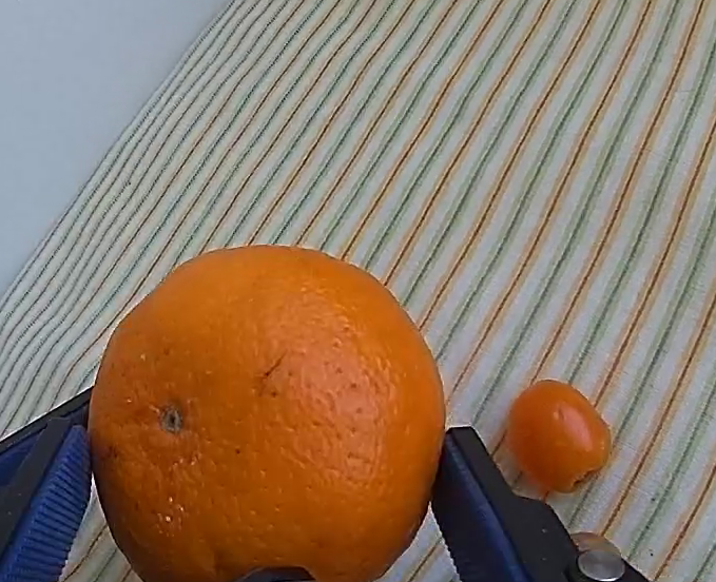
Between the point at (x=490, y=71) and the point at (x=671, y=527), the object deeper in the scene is the point at (x=490, y=71).
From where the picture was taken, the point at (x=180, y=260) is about 22.9 cm away.
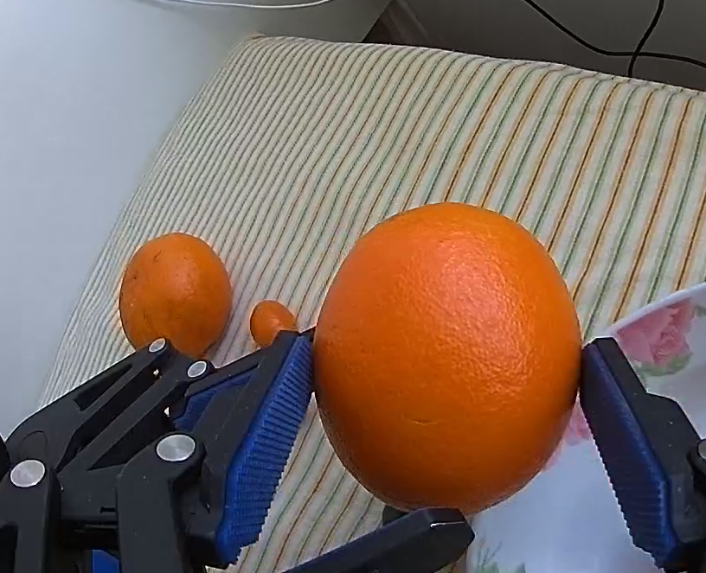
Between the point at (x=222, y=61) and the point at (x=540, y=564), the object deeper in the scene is the point at (x=222, y=61).
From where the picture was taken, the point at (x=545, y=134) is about 22.4 cm away.
